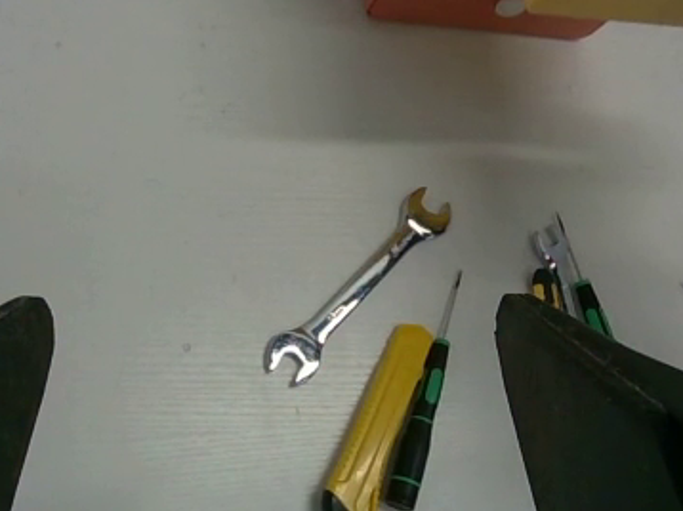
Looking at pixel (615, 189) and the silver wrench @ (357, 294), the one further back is pixel (615, 189).
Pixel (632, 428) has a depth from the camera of 9 centimeters.
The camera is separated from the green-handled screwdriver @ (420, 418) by 41 centimeters.
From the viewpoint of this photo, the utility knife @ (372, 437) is 40 centimeters away.
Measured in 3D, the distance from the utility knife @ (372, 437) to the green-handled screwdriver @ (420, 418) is 3 centimeters.
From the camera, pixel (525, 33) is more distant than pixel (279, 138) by 10 centimeters.
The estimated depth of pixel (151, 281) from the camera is 39 centimeters.
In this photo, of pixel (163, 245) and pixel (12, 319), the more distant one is pixel (163, 245).
